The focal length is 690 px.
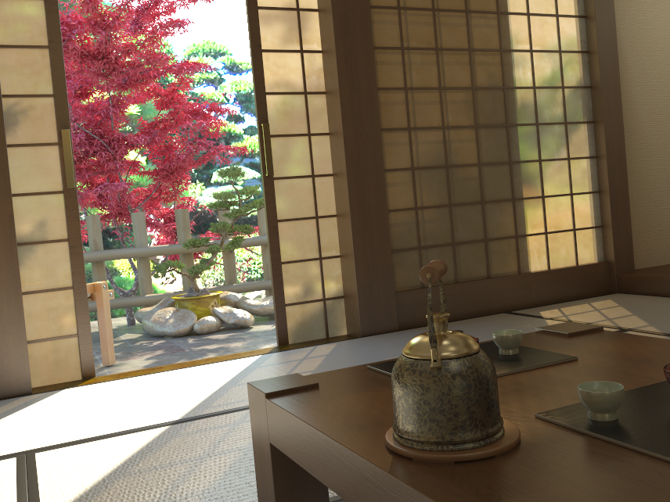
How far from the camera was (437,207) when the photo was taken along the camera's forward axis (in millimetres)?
4409

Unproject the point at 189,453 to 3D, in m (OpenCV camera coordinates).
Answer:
(-0.47, 0.65, 2.25)

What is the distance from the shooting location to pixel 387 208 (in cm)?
416

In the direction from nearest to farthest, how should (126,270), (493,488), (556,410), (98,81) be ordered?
(493,488), (556,410), (98,81), (126,270)

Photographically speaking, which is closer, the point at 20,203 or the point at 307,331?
the point at 20,203

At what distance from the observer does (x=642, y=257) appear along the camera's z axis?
16.9 feet

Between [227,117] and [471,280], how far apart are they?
6579mm

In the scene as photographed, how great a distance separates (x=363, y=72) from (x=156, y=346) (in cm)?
246

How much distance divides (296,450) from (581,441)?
553 millimetres

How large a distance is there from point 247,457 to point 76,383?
171cm

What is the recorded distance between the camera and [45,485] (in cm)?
208

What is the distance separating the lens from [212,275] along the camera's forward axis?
33.5 feet

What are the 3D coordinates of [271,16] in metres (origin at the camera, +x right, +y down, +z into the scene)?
(-0.37, -1.38, 4.05)

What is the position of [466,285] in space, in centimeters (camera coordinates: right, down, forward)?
(84, 22, 446)

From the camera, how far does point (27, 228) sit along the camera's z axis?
3.51 meters

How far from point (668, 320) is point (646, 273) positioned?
1144mm

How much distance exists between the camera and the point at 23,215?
3.50 meters

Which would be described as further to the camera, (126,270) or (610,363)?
(126,270)

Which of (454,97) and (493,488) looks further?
(454,97)

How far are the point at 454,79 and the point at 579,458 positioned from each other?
374 centimetres

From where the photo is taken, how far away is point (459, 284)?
4.44 m

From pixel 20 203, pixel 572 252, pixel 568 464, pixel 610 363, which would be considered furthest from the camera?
pixel 572 252

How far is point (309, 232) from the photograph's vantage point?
4.17 metres
